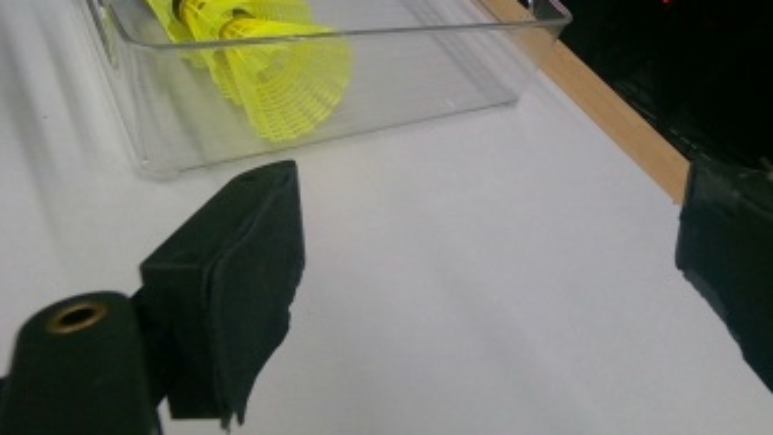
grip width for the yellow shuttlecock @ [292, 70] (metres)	0.051
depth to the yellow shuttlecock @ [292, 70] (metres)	0.229
